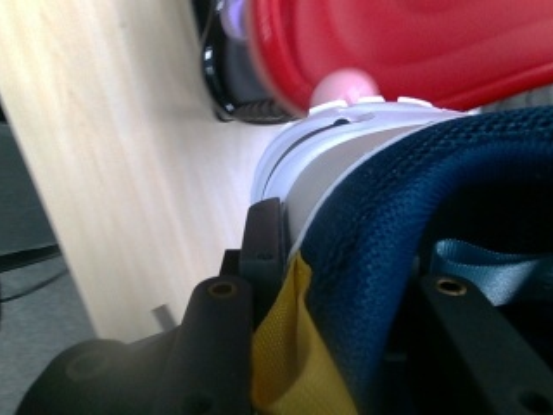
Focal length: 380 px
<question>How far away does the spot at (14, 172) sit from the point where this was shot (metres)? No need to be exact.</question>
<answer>about 0.52m</answer>
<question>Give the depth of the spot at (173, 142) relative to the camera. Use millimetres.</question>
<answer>about 482mm</answer>
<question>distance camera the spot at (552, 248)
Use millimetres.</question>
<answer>about 84mm</answer>
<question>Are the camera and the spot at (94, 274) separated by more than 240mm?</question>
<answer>yes</answer>
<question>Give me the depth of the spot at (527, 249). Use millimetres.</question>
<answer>about 86mm</answer>
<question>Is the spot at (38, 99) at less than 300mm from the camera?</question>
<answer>no</answer>
